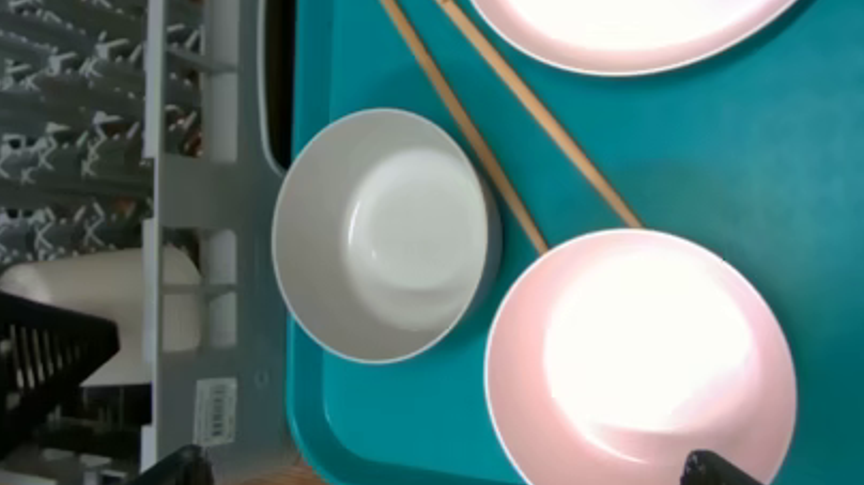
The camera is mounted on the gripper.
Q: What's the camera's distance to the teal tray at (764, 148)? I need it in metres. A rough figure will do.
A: Roughly 0.30 m
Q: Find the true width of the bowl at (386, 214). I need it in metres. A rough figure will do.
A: Roughly 0.12 m
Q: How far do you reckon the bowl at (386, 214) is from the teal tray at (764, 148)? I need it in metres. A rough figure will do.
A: Roughly 0.19 m
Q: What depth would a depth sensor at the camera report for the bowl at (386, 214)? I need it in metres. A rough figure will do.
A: Roughly 0.37 m
